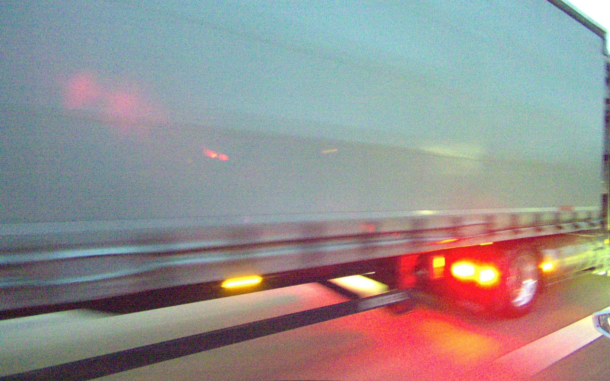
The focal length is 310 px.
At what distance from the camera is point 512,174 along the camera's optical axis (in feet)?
11.9

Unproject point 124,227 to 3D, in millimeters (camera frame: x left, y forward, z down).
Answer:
(927, 1588, 169)

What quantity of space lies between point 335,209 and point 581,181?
4.59m

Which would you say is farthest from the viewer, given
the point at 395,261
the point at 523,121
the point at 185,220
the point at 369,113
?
the point at 523,121

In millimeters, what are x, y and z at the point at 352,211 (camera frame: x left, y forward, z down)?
(-354, 2454, 139)

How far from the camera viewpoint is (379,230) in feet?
8.43

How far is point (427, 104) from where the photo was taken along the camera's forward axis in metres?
2.91

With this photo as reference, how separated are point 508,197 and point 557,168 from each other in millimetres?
1296

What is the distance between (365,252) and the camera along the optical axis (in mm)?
2494

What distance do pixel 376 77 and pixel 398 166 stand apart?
0.74 m

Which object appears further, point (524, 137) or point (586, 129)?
point (586, 129)

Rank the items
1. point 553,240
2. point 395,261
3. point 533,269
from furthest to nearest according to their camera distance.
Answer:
point 553,240 → point 533,269 → point 395,261

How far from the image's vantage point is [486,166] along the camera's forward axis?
3.35 metres

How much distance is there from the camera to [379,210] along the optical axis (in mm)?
2463

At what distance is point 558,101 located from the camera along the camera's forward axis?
4821 mm

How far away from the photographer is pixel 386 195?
2641 millimetres

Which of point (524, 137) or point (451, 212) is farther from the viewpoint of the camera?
point (524, 137)

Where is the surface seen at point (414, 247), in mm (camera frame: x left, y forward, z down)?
(-967, 2829, 473)

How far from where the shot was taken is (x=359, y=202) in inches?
96.8

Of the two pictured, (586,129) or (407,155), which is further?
(586,129)

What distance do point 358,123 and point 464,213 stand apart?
5.06 feet

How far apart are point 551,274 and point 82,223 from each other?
18.2 feet

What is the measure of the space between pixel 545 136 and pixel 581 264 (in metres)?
2.21
